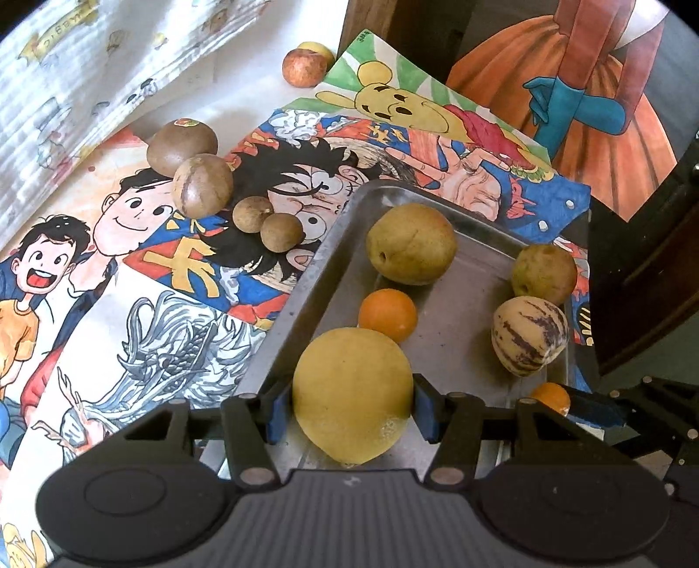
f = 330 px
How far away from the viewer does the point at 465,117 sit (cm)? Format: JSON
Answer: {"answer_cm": 41.2}
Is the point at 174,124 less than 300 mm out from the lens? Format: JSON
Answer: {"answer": true}
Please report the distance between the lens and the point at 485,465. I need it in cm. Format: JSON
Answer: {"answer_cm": 15.8}
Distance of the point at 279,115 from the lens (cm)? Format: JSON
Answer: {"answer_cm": 31.5}
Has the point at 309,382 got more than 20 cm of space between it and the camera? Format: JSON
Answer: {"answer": false}
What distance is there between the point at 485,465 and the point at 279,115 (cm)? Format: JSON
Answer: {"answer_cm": 37.8}
